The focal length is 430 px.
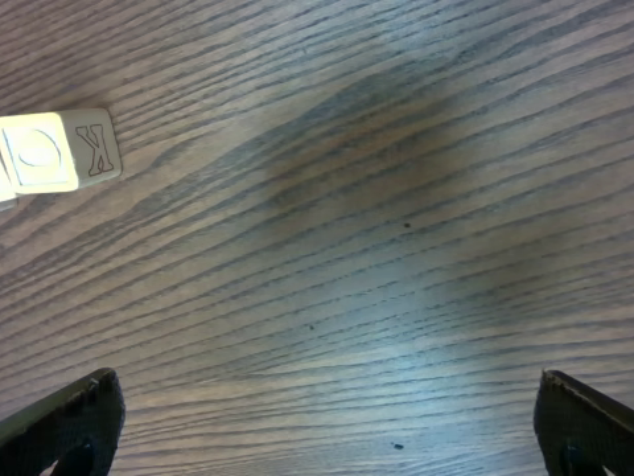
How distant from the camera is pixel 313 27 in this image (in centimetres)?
16.3

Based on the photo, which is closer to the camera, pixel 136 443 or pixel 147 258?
pixel 147 258

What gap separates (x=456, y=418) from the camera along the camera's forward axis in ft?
0.699

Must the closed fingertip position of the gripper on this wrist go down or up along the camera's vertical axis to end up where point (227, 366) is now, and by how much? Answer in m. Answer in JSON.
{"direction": "down", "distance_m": 0.032}

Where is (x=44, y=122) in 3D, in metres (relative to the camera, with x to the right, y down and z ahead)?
(-0.101, -0.043, 0.160)

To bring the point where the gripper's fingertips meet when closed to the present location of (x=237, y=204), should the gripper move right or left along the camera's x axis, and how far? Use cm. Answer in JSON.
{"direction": "left", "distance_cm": 3.7}

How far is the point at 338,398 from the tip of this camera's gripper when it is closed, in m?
0.134

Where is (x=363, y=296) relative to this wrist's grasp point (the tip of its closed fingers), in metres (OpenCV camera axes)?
(0.020, -0.007, 0.103)

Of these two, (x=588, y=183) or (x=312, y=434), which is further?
(x=312, y=434)

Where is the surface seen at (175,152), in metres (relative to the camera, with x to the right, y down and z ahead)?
(-0.062, -0.037, 0.189)

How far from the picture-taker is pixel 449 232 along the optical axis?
182 millimetres

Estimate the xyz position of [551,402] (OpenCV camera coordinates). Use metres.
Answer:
(0.049, 0.034, 0.088)

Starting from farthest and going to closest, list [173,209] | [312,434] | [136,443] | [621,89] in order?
1. [136,443]
2. [312,434]
3. [173,209]
4. [621,89]

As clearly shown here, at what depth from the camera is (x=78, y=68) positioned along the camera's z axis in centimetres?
18.3

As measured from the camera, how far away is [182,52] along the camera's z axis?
0.174 m

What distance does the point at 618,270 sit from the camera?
6.92 inches

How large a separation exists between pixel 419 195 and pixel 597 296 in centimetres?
9.0

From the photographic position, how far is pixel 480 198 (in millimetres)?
175

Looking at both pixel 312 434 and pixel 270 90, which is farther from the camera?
pixel 312 434

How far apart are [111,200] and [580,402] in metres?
0.196

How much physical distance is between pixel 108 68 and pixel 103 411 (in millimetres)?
148

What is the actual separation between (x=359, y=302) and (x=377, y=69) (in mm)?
101

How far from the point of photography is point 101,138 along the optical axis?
0.593ft

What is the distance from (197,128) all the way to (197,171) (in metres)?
0.018

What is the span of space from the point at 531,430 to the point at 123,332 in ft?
0.701

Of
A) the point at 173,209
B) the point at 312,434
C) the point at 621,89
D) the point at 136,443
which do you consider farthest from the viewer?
the point at 136,443

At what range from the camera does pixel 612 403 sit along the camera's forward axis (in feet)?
0.242
